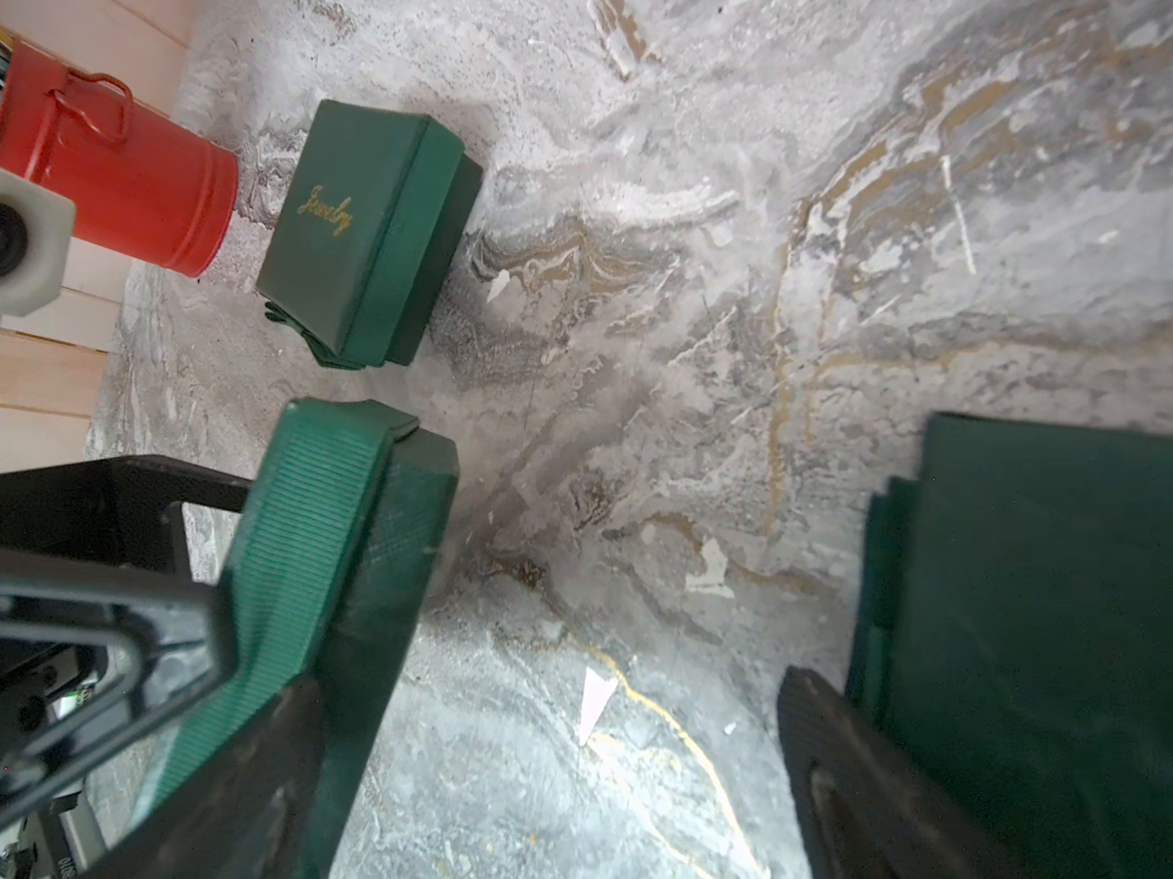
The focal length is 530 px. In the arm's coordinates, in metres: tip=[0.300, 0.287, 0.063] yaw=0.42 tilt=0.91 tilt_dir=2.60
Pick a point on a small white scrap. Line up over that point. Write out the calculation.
Small white scrap: pixel (598, 686)
Spot straight below the gripper: (685, 655)
Gap right in the picture ≈ -0.026 m
Gap up in the picture ≈ -0.010 m
Picture right, in the arm's axes = (cos(yaw), sin(yaw)) = (cos(0.42), sin(0.42)) = (0.913, 0.408)
Picture up, in the arm's axes = (-sin(yaw), cos(yaw)) = (-0.408, 0.913)
Move = gap right × picture right + gap up × picture up = -0.026 × (0.913, 0.408) + (-0.010) × (-0.408, 0.913) = (-0.020, -0.020) m
Target = tip + move = (0.300, 0.287) + (-0.020, -0.020) = (0.280, 0.267) m
Length of the move = √((-0.020)² + (-0.020)²) = 0.028 m
Lined up already (within 0.02 m)? 0.028 ≥ 0.02, so no
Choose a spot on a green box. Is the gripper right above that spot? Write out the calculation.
Green box: pixel (386, 176)
Spot straight below the gripper: (685, 655)
Gap right in the picture ≈ -0.087 m
Gap up in the picture ≈ 0.143 m
Picture right, in the arm's axes = (cos(yaw), sin(yaw)) = (cos(0.42), sin(0.42)) = (0.913, 0.408)
Picture up, in the arm's axes = (-sin(yaw), cos(yaw)) = (-0.408, 0.913)
Move = gap right × picture right + gap up × picture up = -0.087 × (0.913, 0.408) + 0.143 × (-0.408, 0.913) = (-0.138, 0.095) m
Target = tip + move = (0.300, 0.287) + (-0.138, 0.095) = (0.162, 0.382) m
Length of the move = √((-0.138)² + 0.095²) = 0.168 m
Lined up (within 0.02 m)? 0.168 ≥ 0.02, so no
